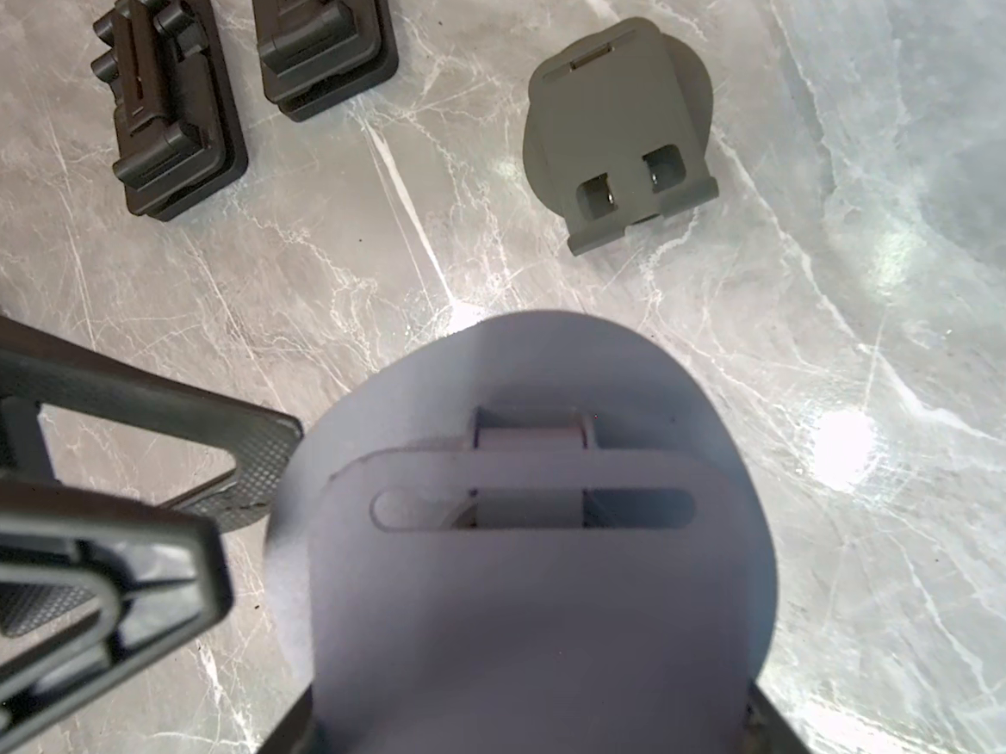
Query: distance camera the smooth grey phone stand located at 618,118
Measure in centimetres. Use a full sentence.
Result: In this image, the depth of the smooth grey phone stand located at 618,118 is roughly 23.9 cm.
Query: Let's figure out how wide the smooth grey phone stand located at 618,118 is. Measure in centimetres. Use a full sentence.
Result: The estimated width of the smooth grey phone stand located at 618,118 is 8.7 cm.
